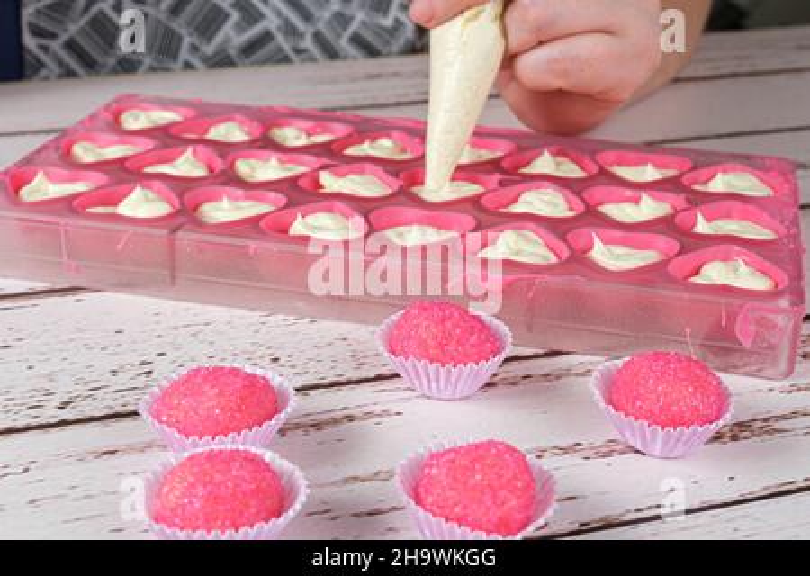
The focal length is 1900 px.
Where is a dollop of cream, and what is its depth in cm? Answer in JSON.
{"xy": [733, 276], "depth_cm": 56.0}
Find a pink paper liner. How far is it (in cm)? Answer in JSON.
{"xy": [243, 533], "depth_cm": 44.2}
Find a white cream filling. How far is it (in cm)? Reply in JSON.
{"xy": [137, 206], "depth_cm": 59.3}
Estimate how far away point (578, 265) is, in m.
0.559
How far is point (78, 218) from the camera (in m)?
0.582
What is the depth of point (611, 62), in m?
0.692
